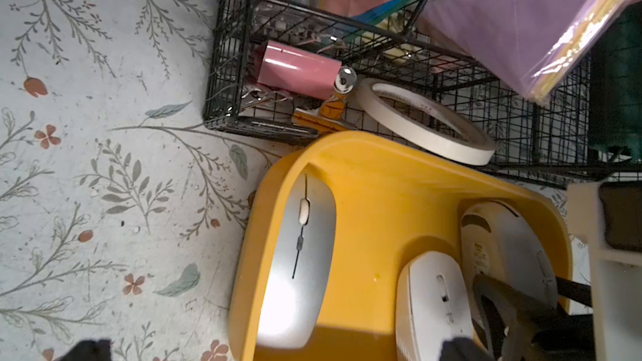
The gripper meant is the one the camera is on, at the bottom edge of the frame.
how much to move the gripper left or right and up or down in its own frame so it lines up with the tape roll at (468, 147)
Right 11.3 cm, then down 2.1 cm.
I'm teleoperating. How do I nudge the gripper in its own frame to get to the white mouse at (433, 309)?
Right 11.9 cm, then down 14.8 cm, then forward 13.9 cm.
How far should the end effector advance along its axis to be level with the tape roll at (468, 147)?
About 13.5 cm.
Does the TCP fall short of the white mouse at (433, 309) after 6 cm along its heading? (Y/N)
Y.
